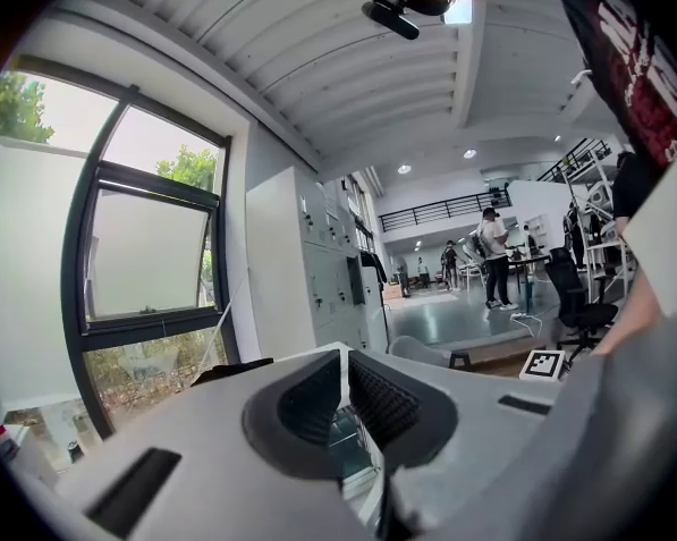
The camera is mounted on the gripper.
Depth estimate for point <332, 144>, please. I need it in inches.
73.8
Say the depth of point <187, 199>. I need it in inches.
34.0
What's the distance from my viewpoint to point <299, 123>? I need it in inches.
57.4
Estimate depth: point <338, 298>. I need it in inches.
43.1
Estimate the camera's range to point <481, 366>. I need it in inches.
47.1
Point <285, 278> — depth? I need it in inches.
33.6
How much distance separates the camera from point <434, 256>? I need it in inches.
179.4
